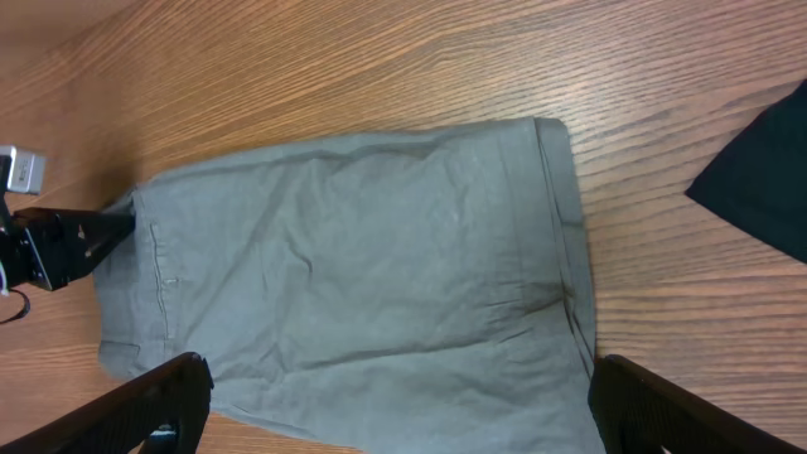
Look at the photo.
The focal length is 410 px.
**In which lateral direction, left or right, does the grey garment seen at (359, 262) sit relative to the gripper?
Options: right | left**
left

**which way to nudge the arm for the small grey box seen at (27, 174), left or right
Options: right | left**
left

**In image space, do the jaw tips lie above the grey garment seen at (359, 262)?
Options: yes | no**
no

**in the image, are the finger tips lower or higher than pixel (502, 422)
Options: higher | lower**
higher

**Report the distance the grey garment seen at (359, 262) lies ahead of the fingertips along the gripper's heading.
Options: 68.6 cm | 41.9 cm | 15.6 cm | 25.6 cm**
25.6 cm

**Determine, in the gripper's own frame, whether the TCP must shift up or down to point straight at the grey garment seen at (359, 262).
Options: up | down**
down

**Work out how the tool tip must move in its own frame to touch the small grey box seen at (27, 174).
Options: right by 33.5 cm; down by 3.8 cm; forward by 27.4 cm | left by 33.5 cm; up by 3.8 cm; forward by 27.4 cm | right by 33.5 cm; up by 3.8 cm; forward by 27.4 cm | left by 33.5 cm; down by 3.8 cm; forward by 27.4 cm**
left by 33.5 cm; down by 3.8 cm; forward by 27.4 cm

